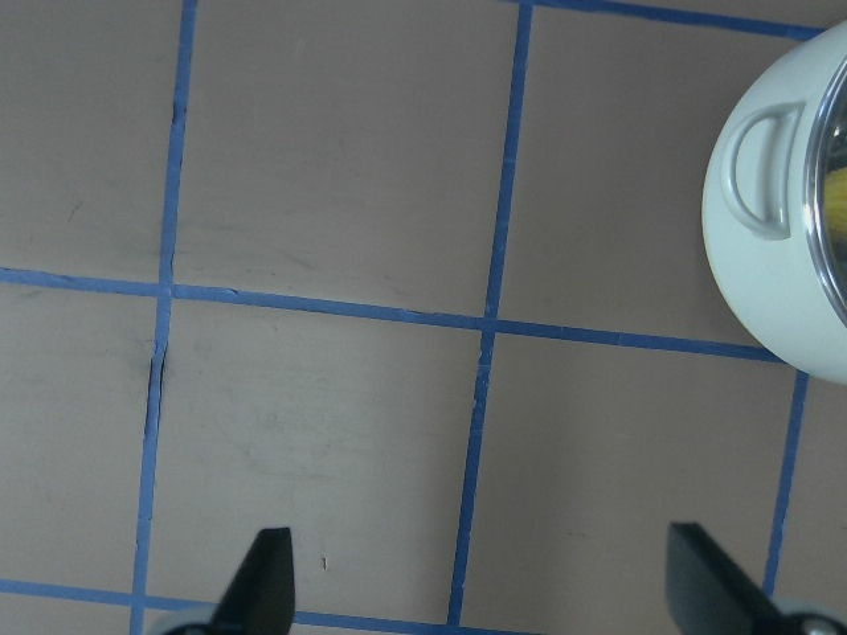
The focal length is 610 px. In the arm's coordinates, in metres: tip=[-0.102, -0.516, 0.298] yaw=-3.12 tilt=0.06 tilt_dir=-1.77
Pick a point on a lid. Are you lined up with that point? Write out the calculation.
Lid: pixel (827, 151)
Spot straight below the gripper: (439, 376)
Offset right in the picture ≈ 0.197 m
Offset up in the picture ≈ 0.135 m
Picture right, in the arm's axes = (cos(yaw), sin(yaw)) = (cos(-3.12), sin(-3.12)) = (-1.000, -0.022)
Picture up, in the arm's axes = (-sin(yaw), cos(yaw)) = (0.022, -1.000)
Move = offset right × picture right + offset up × picture up = 0.197 × (-1.000, -0.022) + 0.135 × (0.022, -1.000) = (-0.194, -0.139) m
New position = tip + move = (-0.102, -0.516) + (-0.194, -0.139) = (-0.296, -0.655) m
Length of the move = √((-0.194)² + (-0.139)²) = 0.239 m
Lined up (within 0.02 m)? 0.239 ≥ 0.02, so no
